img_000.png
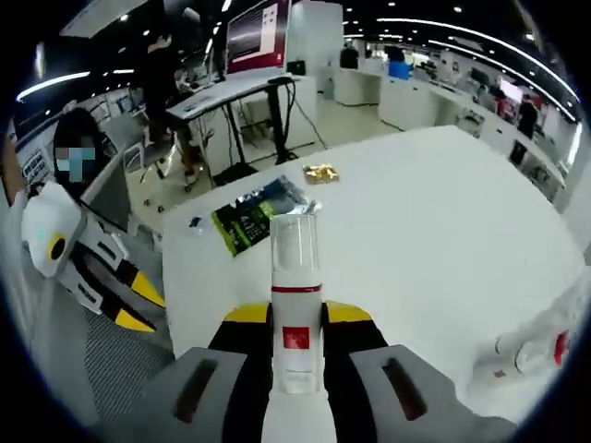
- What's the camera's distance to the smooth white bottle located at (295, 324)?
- 9.7 cm.
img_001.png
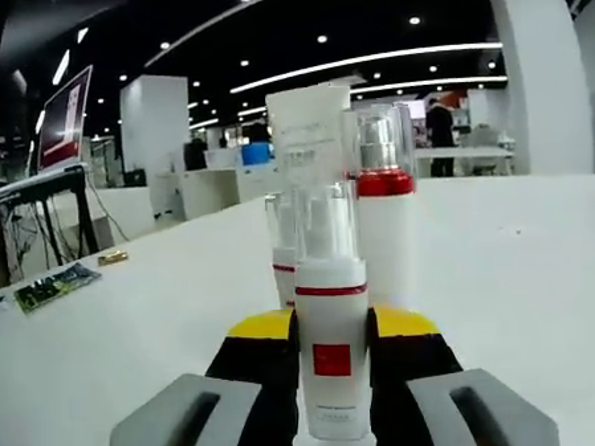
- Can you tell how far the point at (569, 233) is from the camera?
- 28.0 cm.
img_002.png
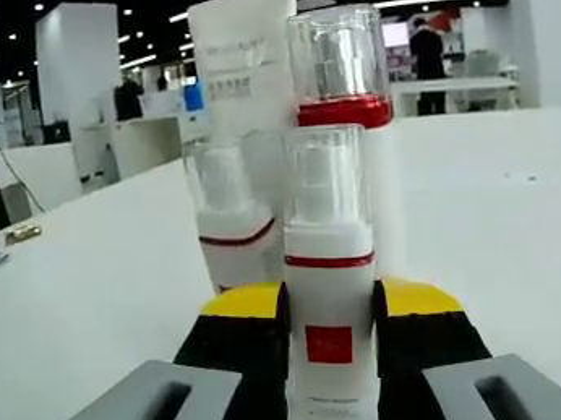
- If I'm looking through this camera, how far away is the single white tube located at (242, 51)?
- 14.0 cm.
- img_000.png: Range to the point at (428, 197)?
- 32.4 cm.
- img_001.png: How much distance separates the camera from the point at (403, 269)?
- 14.5 cm.
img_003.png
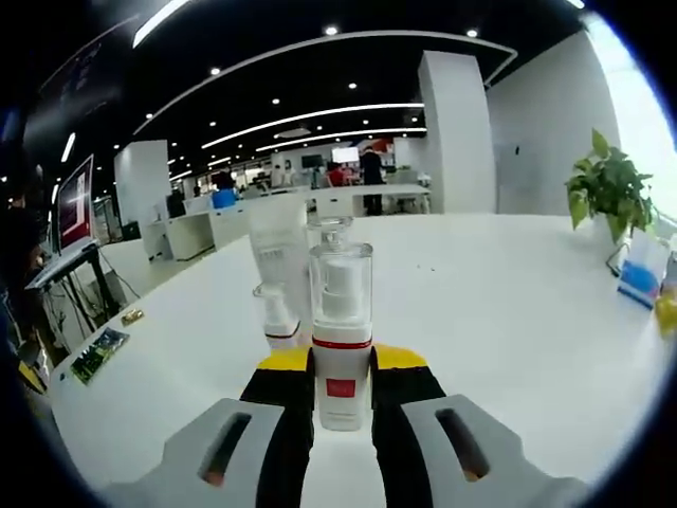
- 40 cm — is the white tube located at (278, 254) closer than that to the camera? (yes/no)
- Yes.
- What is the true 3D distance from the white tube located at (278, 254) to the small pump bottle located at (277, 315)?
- 5.0 cm.
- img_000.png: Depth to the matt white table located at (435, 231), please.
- 27.1 cm.
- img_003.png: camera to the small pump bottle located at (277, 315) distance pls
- 16.9 cm.
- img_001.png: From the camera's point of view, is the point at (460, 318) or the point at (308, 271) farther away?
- The point at (460, 318).
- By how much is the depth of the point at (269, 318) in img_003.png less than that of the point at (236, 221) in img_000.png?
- 13.9 cm.
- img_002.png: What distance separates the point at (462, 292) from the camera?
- 20.4 cm.
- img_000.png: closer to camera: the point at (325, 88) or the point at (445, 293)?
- The point at (445, 293).
